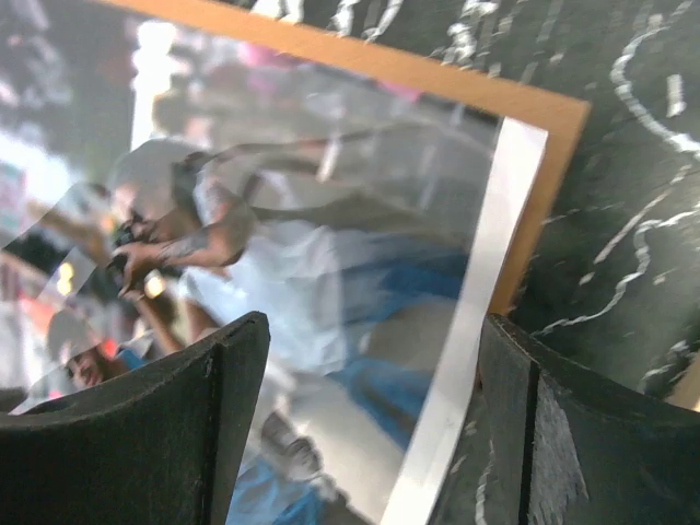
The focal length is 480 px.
Work out how far point (161, 47) is from the camera's viewpoint. Use inches. Answer: 8.0
How far away from the viewer does point (676, 179) sit (inches)? Answer: 4.9
Point (521, 91) is how far from the camera (inches)? Answer: 5.5
I'd like the distance from the camera to point (593, 90). Use inches. Answer: 5.2
